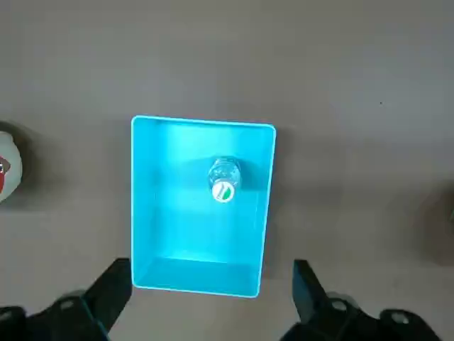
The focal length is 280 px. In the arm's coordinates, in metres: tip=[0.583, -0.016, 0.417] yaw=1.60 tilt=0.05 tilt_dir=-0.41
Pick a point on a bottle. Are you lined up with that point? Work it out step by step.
Bottle: pixel (225, 180)
Where the gripper would land: (229, 175)
Error right in the picture ≈ -0.005 m
Error up in the picture ≈ -0.003 m
Picture right, in the arm's axes = (cos(yaw), sin(yaw)) = (cos(1.60), sin(1.60)) = (-0.029, 1.000)
Picture up, in the arm's axes = (-sin(yaw), cos(yaw)) = (-1.000, -0.029)
Move = error right × picture right + error up × picture up = -0.005 × (-0.029, 1.000) + (-0.003) × (-1.000, -0.029) = (0.003, -0.005) m
Goal = tip + move = (0.583, -0.016) + (0.003, -0.005) = (0.586, -0.021) m
Distance to move = √(0.003² + (-0.005)²) = 0.006 m
Lined up (within 0.02 m)? 0.006 < 0.02, so yes
